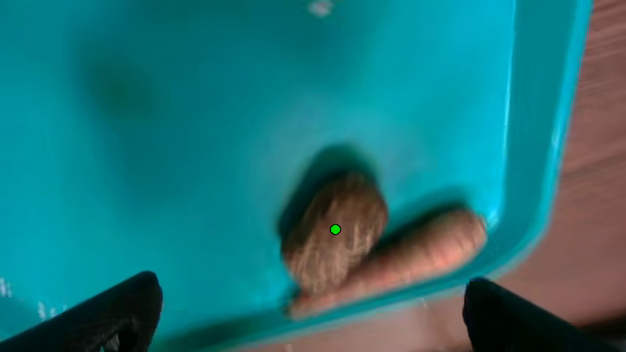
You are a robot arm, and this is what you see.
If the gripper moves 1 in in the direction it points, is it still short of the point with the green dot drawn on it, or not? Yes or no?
yes
